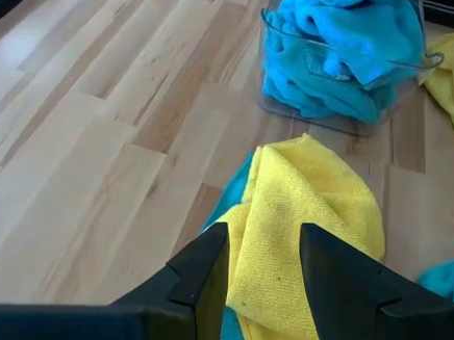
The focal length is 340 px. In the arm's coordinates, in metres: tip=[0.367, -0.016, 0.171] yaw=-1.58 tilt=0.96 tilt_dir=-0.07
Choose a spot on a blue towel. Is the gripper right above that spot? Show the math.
Blue towel: pixel (231, 336)
Going straight down, the gripper lands at: (230, 338)
Offset right in the image ≈ 0.001 m
Offset up in the image ≈ 0.002 m
Image right, in the arm's axes = (cos(yaw), sin(yaw)) = (cos(-1.58), sin(-1.58)) = (-0.009, -1.000)
Image up, in the arm's axes = (-sin(yaw), cos(yaw)) = (1.000, -0.009)
Move = offset right × image right + offset up × image up = 0.001 × (-0.009, -1.000) + 0.002 × (1.000, -0.009) = (0.002, -0.001) m
Target = tip + move = (0.367, -0.016) + (0.002, -0.001) = (0.369, -0.017) m
Distance to move = √(0.002² + (-0.001)²) = 0.002 m
Lined up (within 0.02 m)? 0.002 < 0.02, so yes
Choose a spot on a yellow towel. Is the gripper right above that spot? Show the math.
Yellow towel: pixel (303, 189)
Going straight down, the gripper lands at: (230, 338)
Offset right in the image ≈ 0.048 m
Offset up in the image ≈ 0.091 m
Image right, in the arm's axes = (cos(yaw), sin(yaw)) = (cos(-1.58), sin(-1.58)) = (-0.009, -1.000)
Image up, in the arm's axes = (-sin(yaw), cos(yaw)) = (1.000, -0.009)
Move = offset right × image right + offset up × image up = 0.048 × (-0.009, -1.000) + 0.091 × (1.000, -0.009) = (0.091, -0.049) m
Target = tip + move = (0.367, -0.016) + (0.091, -0.049) = (0.458, -0.065) m
Distance to move = √(0.091² + (-0.049)²) = 0.103 m
Lined up (within 0.02 m)? 0.103 ≥ 0.02, so no
